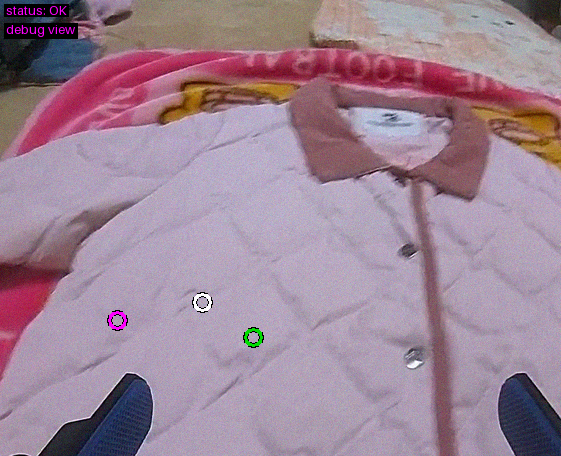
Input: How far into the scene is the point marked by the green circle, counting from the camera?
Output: 277 mm
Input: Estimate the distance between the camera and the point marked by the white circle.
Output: 296 mm
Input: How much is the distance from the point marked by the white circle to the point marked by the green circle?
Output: 46 mm
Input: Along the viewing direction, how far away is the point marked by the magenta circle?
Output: 280 mm
